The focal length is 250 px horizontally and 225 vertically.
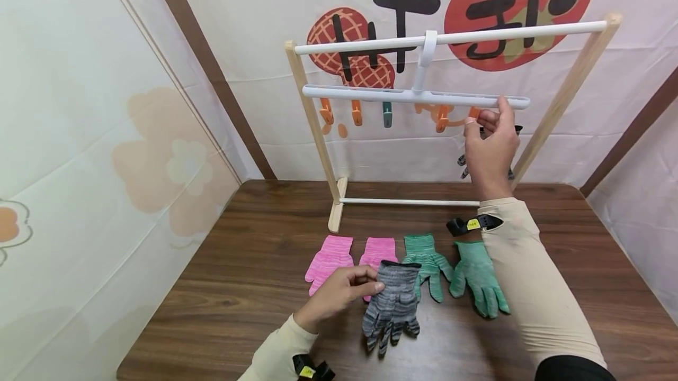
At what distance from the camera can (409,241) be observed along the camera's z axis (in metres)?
0.615

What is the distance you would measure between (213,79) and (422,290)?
70.3 cm

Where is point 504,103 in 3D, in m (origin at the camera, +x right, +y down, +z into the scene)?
(0.237, -0.150, 0.393)

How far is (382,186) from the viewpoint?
30.11 inches

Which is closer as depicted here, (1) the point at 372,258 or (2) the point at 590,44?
(2) the point at 590,44

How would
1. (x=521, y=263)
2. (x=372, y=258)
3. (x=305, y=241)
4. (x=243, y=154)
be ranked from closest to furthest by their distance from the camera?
(x=521, y=263) → (x=372, y=258) → (x=305, y=241) → (x=243, y=154)

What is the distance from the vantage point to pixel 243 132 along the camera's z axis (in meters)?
0.703

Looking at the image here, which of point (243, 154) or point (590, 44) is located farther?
point (243, 154)

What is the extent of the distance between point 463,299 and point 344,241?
289 mm

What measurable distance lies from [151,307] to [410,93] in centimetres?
71.8

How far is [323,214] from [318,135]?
0.286m

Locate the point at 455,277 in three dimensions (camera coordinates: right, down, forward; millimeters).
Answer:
(219, 204, 536)

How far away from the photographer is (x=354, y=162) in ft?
2.460

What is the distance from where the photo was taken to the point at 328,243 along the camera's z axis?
2.077ft

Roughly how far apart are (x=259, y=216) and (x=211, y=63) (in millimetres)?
437

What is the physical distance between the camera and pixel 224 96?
24.64 inches

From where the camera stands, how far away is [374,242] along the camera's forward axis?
619 mm

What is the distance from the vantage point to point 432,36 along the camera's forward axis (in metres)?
0.345

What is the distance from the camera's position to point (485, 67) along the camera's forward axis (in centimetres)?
51.9

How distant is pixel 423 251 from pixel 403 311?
0.626 ft

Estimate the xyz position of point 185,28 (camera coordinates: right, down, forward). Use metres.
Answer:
(-0.338, -0.367, 0.516)

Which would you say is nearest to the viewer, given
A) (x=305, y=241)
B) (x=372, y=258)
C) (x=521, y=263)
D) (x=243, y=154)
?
(x=521, y=263)

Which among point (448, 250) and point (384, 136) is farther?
point (384, 136)
